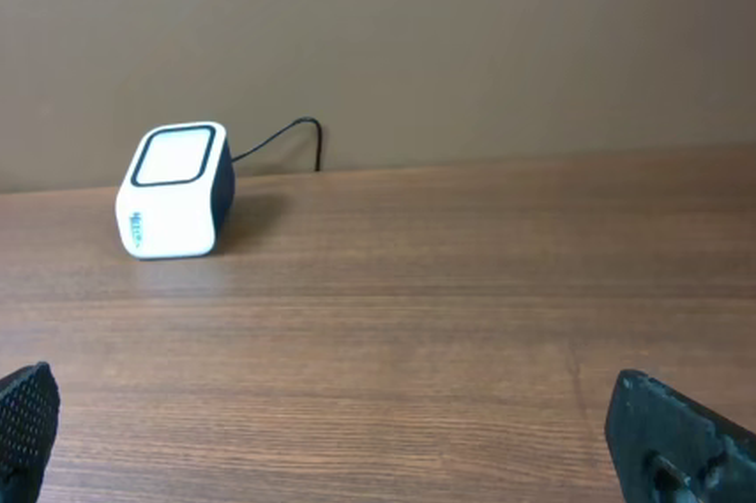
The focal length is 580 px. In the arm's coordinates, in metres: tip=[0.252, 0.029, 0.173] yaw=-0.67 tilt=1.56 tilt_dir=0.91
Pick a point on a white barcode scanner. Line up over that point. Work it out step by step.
White barcode scanner: at (179, 187)
Spot straight below the gripper: below the picture
Gap right in the picture ~ -0.156 m
Gap up in the picture ~ 0.380 m
Picture right, in the arm's axes = (cos(yaw), sin(yaw)) = (cos(-0.67), sin(-0.67)) = (0.784, -0.621)
Picture up, in the arm's axes = (-sin(yaw), cos(yaw)) = (0.621, 0.784)
Move = gap right * picture right + gap up * picture up = -0.156 * (0.784, -0.621) + 0.380 * (0.621, 0.784) = (0.114, 0.395) m
Goal = tip + move = (0.252, 0.029) + (0.114, 0.395) = (0.366, 0.424) m
Distance to move = sqrt(0.114**2 + 0.395**2) = 0.411 m
Lined up to begin with (within 0.02 m)? 0.411 >= 0.02, so no
